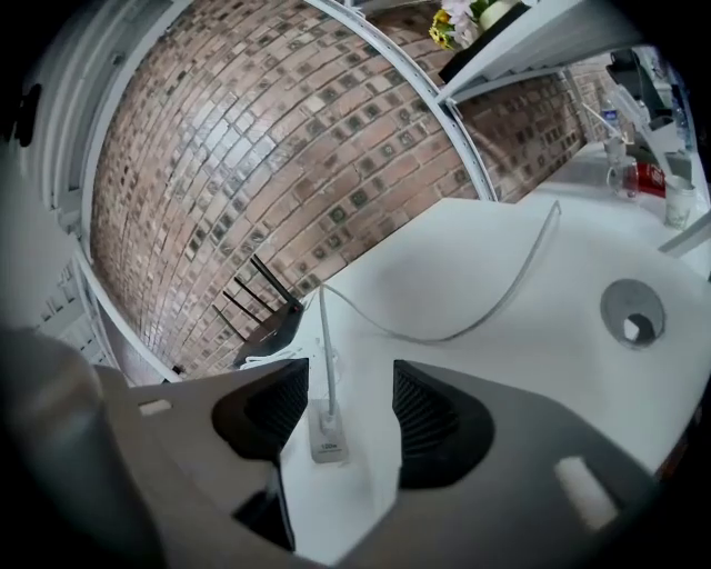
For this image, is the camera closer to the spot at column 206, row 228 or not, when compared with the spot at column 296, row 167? no
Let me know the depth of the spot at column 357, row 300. 13.1 in
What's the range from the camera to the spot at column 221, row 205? 17.8 in
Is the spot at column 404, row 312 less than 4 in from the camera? no
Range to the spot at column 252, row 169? 16.2 in
